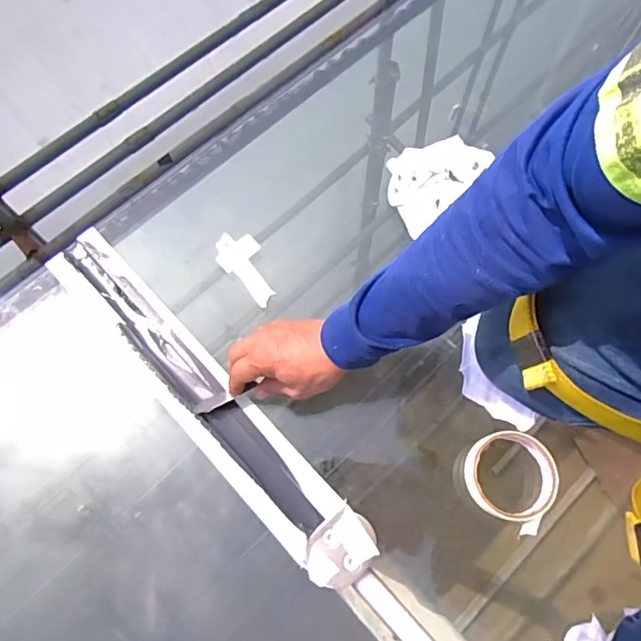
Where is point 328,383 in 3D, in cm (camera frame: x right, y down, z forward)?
(0.8, 5.9, 49.7)

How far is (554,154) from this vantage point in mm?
309

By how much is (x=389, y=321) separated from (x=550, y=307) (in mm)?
143

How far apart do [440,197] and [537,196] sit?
0.324 metres

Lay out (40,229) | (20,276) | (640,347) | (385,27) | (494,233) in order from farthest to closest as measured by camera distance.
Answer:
(40,229)
(20,276)
(385,27)
(640,347)
(494,233)

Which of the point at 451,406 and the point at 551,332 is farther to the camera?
the point at 451,406

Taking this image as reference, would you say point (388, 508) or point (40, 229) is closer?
point (388, 508)

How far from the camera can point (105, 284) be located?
2.040ft

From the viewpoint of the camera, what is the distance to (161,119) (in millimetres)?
1971

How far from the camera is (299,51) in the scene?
87.06 inches

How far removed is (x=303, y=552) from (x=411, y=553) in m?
0.704

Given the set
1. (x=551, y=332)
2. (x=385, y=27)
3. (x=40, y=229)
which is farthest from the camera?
(x=40, y=229)

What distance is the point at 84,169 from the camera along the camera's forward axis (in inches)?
74.92

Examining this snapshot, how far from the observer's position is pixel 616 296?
422 millimetres

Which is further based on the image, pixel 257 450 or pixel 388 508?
pixel 388 508

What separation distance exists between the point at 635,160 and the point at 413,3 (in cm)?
66.5

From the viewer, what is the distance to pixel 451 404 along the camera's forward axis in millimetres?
1045

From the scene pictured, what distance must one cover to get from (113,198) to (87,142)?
10.52 inches

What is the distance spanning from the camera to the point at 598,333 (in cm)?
42.9

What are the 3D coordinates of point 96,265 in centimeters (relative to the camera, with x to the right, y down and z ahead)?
(-26.9, -6.7, 63.0)

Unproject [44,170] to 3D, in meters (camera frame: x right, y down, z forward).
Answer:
(-0.982, -0.534, 1.865)

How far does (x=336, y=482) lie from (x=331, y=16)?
1.883 metres

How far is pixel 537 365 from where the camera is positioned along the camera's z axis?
44.3 centimetres
